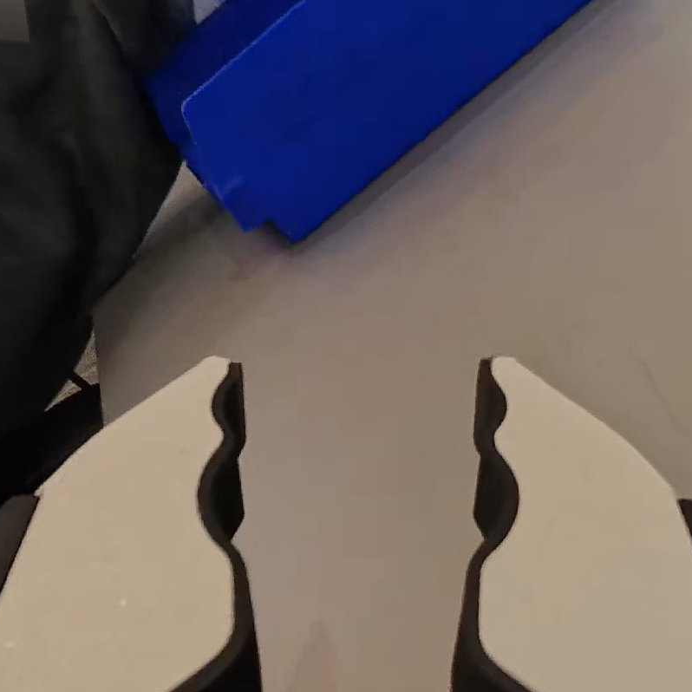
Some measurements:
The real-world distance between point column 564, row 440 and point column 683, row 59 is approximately 30 cm.
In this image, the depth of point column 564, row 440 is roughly 10 cm.
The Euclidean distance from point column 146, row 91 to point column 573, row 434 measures 48 cm.
